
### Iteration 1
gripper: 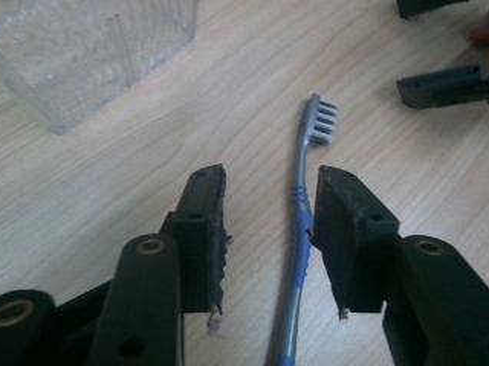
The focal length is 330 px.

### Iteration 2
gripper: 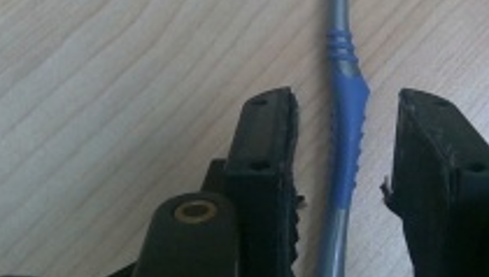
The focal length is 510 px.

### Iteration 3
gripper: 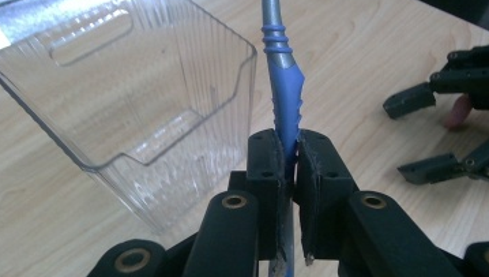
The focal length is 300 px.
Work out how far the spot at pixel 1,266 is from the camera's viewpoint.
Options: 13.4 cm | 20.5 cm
20.5 cm
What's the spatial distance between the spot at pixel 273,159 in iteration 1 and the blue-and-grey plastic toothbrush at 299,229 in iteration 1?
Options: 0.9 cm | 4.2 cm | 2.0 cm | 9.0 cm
4.2 cm
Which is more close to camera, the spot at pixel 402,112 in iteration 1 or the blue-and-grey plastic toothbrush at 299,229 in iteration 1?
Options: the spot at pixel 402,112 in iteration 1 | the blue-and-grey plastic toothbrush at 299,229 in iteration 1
the blue-and-grey plastic toothbrush at 299,229 in iteration 1
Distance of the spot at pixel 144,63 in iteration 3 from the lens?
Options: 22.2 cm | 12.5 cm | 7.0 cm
22.2 cm
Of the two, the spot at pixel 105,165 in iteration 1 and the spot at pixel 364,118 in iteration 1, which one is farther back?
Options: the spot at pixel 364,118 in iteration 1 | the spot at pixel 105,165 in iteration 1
the spot at pixel 364,118 in iteration 1
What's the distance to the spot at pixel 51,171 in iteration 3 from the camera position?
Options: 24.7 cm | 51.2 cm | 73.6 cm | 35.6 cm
24.7 cm
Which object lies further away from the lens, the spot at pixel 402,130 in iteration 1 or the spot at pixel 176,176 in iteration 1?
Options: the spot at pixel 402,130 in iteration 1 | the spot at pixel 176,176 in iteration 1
the spot at pixel 402,130 in iteration 1
